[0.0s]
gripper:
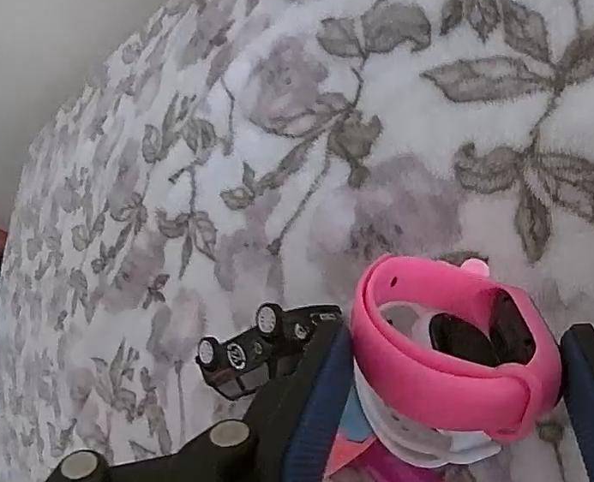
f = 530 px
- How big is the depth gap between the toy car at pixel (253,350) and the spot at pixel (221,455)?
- The depth of the toy car at pixel (253,350) exceeds that of the spot at pixel (221,455) by 0.131 m.
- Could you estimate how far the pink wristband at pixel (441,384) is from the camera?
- Along the camera's viewing axis, the pink wristband at pixel (441,384) is 0.105 m out.
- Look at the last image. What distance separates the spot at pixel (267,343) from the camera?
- The spot at pixel (267,343) lies at roughly 0.201 m from the camera.
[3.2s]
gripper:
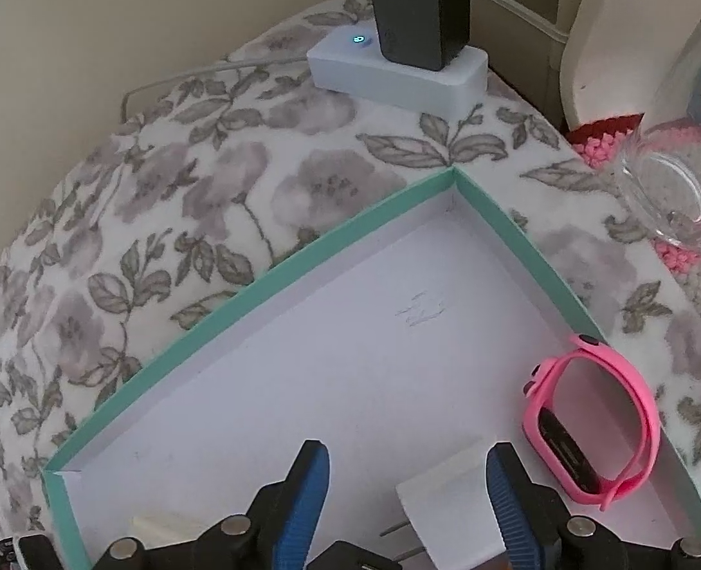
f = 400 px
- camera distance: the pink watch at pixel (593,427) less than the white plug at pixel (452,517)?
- no
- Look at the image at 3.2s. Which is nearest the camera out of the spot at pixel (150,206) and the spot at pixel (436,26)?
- Of the spot at pixel (150,206) and the spot at pixel (436,26), the lower depth value goes to the spot at pixel (436,26).
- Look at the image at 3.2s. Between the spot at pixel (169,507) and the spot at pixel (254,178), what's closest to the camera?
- Between the spot at pixel (169,507) and the spot at pixel (254,178), the one closer to the camera is the spot at pixel (169,507).
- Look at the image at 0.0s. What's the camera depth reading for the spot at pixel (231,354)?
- The camera's distance to the spot at pixel (231,354) comes out to 0.218 m.
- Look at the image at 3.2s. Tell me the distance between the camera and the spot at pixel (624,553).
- The spot at pixel (624,553) is at a depth of 0.047 m.
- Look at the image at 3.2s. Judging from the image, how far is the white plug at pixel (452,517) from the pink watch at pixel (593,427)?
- Going straight from the white plug at pixel (452,517) to the pink watch at pixel (593,427) covers 0.075 m.
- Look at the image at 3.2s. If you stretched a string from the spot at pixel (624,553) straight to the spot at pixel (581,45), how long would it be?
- The estimated distance from the spot at pixel (581,45) to the spot at pixel (624,553) is 0.235 m.
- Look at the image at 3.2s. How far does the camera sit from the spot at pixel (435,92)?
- The camera is separated from the spot at pixel (435,92) by 0.212 m.
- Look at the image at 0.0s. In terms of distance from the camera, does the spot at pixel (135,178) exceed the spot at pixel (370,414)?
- yes
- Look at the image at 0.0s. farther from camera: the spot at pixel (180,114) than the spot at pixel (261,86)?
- yes
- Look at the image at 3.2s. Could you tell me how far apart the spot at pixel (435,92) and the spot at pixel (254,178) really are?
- The real-world distance between the spot at pixel (435,92) and the spot at pixel (254,178) is approximately 0.121 m.
